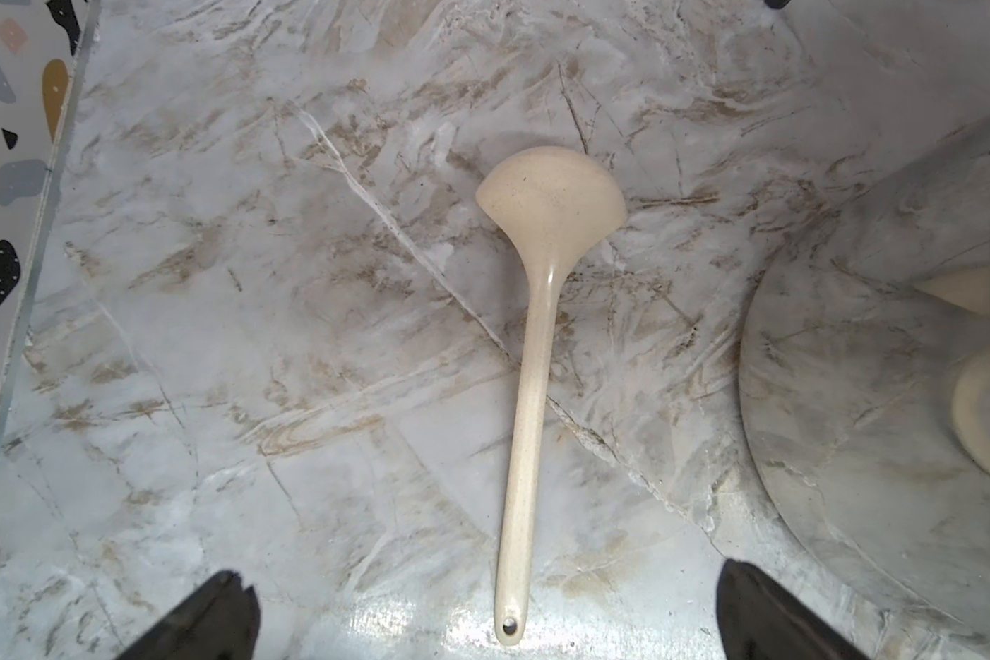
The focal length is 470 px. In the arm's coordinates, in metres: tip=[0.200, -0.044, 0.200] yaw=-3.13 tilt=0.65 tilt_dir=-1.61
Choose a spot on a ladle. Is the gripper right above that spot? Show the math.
Ladle: at (532, 394)
Going straight down, the gripper lands at: (475, 473)
Gap right in the picture ≈ 0.031 m
Gap up in the picture ≈ 0.043 m
Picture right, in the arm's axes = (cos(yaw), sin(yaw)) = (cos(-3.13), sin(-3.13)) = (-1.000, -0.012)
Picture up, in the arm's axes = (-sin(yaw), cos(yaw)) = (0.012, -1.000)
Move = gap right · picture right + gap up · picture up = 0.031 · (-1.000, -0.012) + 0.043 · (0.012, -1.000) = (-0.030, -0.043) m
Goal = tip + move = (0.200, -0.044) + (-0.030, -0.043) = (0.170, -0.087) m
Distance to move = √((-0.030)² + (-0.043)²) = 0.052 m
Lined up (within 0.02 m)? 0.052 ≥ 0.02, so no
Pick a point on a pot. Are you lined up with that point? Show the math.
Pot: at (880, 356)
Going straight down, the gripper lands at: (475, 473)
Gap right in the picture ≈ 0.161 m
Gap up in the picture ≈ 0.053 m
Picture right, in the arm's axes = (cos(yaw), sin(yaw)) = (cos(-3.13), sin(-3.13)) = (-1.000, -0.012)
Picture up, in the arm's axes = (-sin(yaw), cos(yaw)) = (0.012, -1.000)
Move = gap right · picture right + gap up · picture up = 0.161 · (-1.000, -0.012) + 0.053 · (0.012, -1.000) = (-0.160, -0.055) m
Goal = tip + move = (0.200, -0.044) + (-0.160, -0.055) = (0.040, -0.099) m
Distance to move = √((-0.160)² + (-0.055)²) = 0.169 m
Lined up (within 0.02 m)? 0.169 ≥ 0.02, so no
